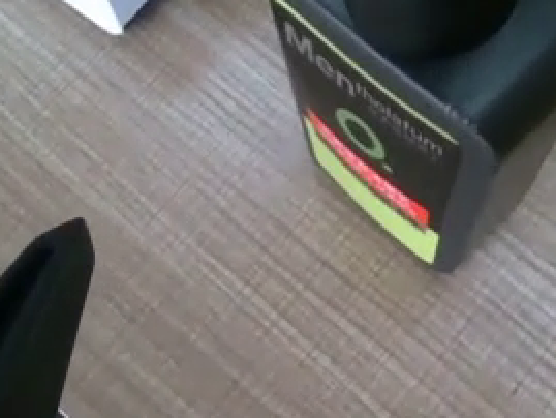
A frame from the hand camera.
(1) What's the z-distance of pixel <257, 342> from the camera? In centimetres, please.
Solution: Approx. 21.6 cm
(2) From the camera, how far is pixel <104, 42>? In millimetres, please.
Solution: Approx. 258 mm
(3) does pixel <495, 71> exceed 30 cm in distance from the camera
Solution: Nope
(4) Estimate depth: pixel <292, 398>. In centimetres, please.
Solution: Approx. 20.9 cm
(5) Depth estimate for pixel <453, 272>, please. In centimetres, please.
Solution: Approx. 21.5 cm
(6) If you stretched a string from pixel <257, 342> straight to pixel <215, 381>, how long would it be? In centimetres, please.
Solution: Approx. 1.8 cm
